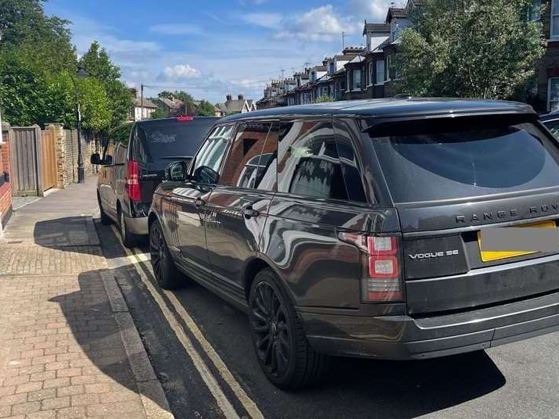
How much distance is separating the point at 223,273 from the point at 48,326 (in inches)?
71.3

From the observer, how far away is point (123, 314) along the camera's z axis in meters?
5.75

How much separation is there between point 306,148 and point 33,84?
2816cm

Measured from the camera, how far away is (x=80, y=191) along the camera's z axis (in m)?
20.0

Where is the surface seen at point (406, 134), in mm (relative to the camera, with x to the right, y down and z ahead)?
(766, -449, 3463)

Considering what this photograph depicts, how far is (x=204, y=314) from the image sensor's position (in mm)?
5869

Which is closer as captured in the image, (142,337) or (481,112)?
(481,112)

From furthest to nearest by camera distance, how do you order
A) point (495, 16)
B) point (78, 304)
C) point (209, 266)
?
point (495, 16) → point (78, 304) → point (209, 266)

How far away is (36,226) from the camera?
1131 cm

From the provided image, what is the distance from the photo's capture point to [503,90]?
66.3 ft

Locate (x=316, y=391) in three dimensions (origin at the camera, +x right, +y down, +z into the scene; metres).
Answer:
(0.25, 1.25, 3.98)

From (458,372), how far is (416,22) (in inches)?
810

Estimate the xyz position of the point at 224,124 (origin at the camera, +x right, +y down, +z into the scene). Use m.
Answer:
(-0.53, -0.82, 5.54)

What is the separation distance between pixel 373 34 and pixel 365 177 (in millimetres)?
45169

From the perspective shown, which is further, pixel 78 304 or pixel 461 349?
pixel 78 304

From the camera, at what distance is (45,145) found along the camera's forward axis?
1902cm

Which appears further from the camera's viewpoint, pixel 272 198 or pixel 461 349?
pixel 272 198

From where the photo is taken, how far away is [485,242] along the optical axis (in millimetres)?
3263

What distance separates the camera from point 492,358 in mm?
4391

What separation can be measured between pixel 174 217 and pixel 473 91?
652 inches

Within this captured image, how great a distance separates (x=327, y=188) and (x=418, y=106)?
0.77m

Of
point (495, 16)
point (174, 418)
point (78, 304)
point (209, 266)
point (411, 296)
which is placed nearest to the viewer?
point (411, 296)

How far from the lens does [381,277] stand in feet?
10.3
